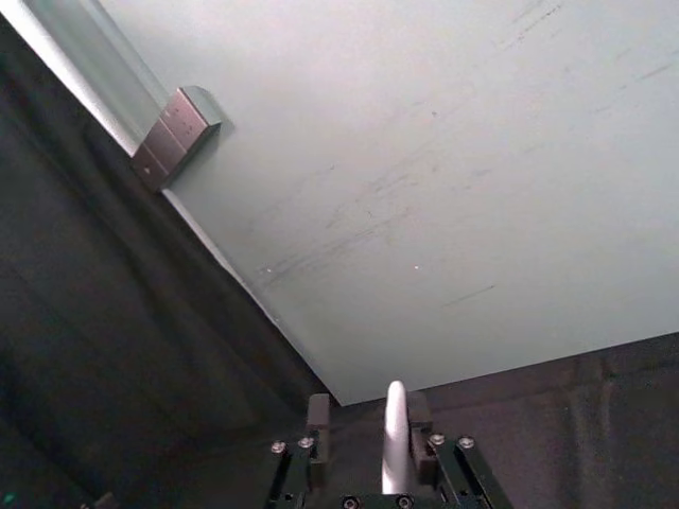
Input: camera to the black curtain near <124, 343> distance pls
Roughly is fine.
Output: 895 millimetres
